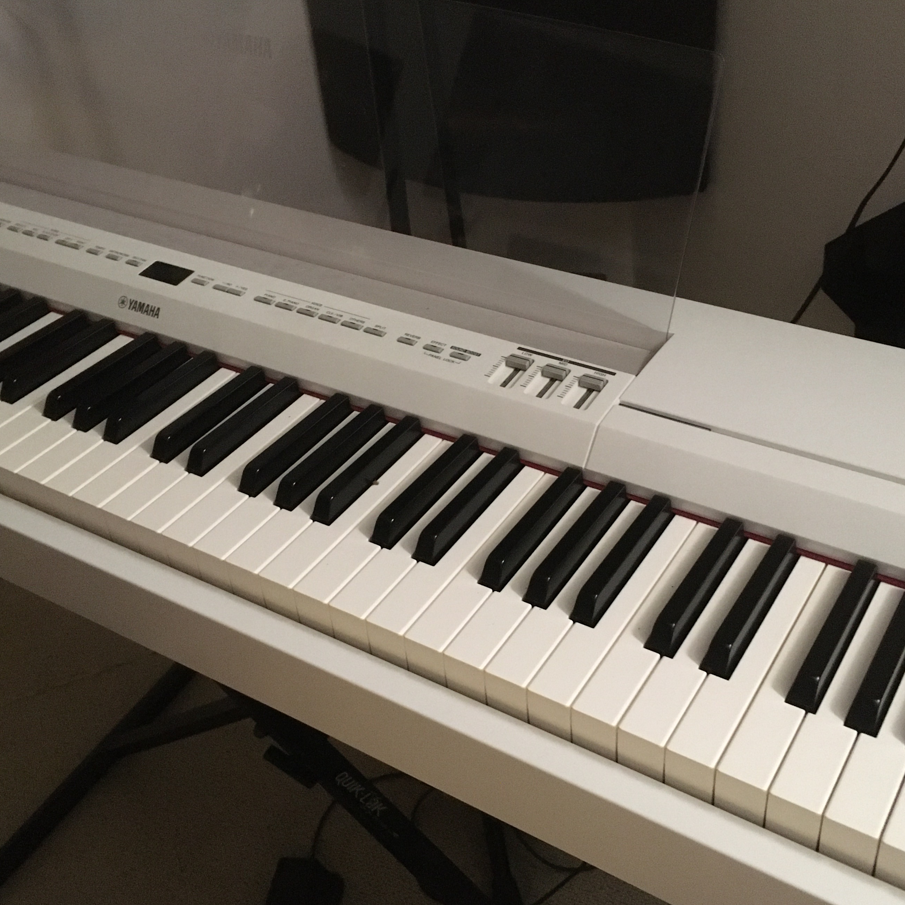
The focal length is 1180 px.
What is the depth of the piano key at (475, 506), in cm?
65.1
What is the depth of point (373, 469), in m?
0.677
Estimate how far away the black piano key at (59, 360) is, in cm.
79.9
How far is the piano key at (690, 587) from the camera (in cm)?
59.0
